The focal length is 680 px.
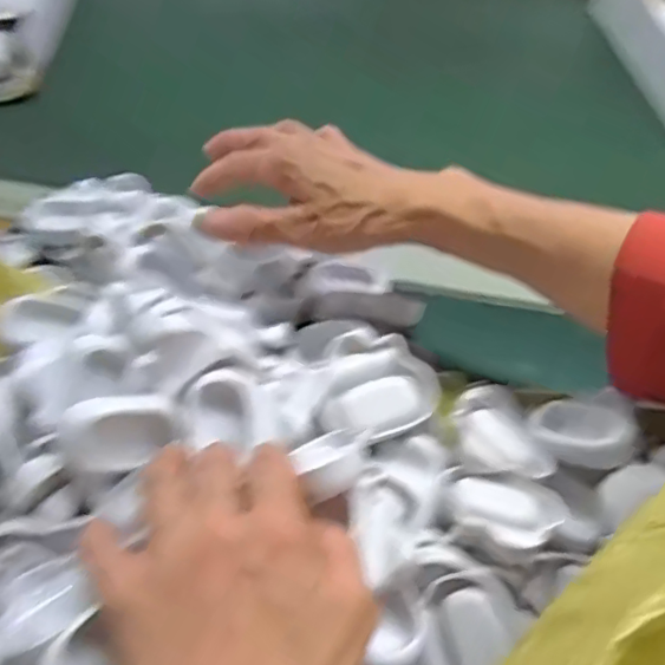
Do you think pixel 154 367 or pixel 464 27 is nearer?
pixel 154 367

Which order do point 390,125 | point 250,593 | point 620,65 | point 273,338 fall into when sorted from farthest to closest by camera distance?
point 390,125 > point 620,65 > point 273,338 > point 250,593

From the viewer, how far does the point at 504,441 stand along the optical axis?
38.3cm

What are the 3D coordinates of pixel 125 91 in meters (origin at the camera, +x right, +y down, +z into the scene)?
(-0.226, -0.260, 0.790)

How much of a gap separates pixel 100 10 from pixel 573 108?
1.596 feet

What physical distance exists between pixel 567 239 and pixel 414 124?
16.20 inches

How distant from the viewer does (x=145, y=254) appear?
48.0 cm

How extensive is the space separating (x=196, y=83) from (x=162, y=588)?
2.182 feet

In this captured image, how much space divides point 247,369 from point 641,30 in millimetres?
511

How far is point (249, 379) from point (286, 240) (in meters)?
0.09

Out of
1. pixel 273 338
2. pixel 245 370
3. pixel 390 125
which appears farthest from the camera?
pixel 390 125

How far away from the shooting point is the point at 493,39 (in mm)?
688

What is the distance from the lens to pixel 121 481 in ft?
1.11

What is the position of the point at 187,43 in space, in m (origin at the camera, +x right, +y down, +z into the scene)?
(-0.153, -0.301, 0.766)

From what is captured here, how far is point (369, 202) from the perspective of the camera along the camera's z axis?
0.38 meters

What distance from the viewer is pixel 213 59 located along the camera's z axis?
2.521ft

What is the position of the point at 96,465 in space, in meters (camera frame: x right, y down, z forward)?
(-0.116, 0.066, 0.329)

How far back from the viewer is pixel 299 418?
14.20 inches

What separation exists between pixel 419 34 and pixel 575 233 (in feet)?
1.35

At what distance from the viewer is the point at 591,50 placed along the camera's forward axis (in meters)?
0.69

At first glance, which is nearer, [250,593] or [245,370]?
[250,593]

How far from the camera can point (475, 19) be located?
0.70 m

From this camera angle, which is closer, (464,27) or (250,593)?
(250,593)
